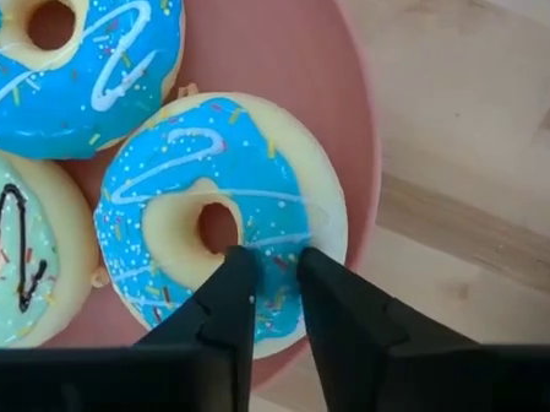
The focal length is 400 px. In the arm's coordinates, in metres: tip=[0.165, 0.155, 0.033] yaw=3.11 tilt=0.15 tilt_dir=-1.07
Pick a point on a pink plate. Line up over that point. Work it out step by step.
Pink plate: at (328, 106)
Spot straight below the gripper: (277, 261)
Offset right in the picture: about 0.016 m
Offset up in the picture: about 0.042 m
Picture right, in the arm's axes = (cos(yaw), sin(yaw)) = (cos(3.11), sin(3.11)) = (-1.000, 0.032)
Picture up, in the arm's axes = (-sin(yaw), cos(yaw)) = (-0.032, -1.000)
Move = offset right * picture right + offset up * picture up = 0.016 * (-1.000, 0.032) + 0.042 * (-0.032, -1.000) = (-0.017, -0.041) m
Target = tip + move = (0.165, 0.155) + (-0.017, -0.041) = (0.148, 0.114) m
Length of the move = sqrt((-0.017)^2 + (-0.041)^2) = 0.044 m
Lined up before the move (within 0.02 m)? 0.044 >= 0.02, so no
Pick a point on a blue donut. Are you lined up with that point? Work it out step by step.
Blue donut: at (212, 221)
Spot straight below the gripper: (277, 261)
Offset right in the picture: about -0.021 m
Offset up in the picture: about 0.005 m
Picture right, in the arm's axes = (cos(yaw), sin(yaw)) = (cos(3.11), sin(3.11)) = (-1.000, 0.032)
Picture up, in the arm's axes = (-sin(yaw), cos(yaw)) = (-0.032, -1.000)
Move = offset right * picture right + offset up * picture up = -0.021 * (-1.000, 0.032) + 0.005 * (-0.032, -1.000) = (0.021, -0.006) m
Target = tip + move = (0.165, 0.155) + (0.021, -0.006) = (0.186, 0.149) m
Length of the move = sqrt(0.021^2 + (-0.006)^2) = 0.022 m
Lined up (within 0.02 m)? 0.022 >= 0.02, so no
